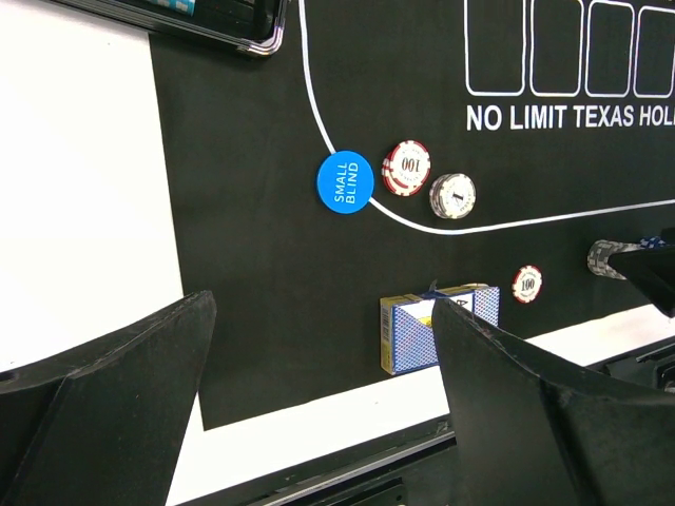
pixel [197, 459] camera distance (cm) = 32.8
